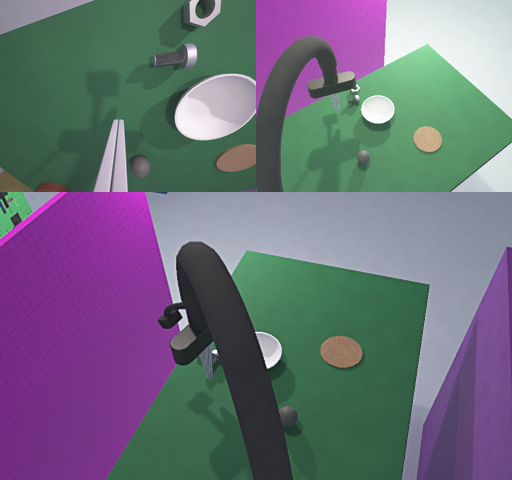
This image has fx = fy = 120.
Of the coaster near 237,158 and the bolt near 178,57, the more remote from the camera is the coaster.
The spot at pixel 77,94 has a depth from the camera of 198 millimeters.
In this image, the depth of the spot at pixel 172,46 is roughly 162 millimeters.
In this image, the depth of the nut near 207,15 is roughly 135 millimeters.
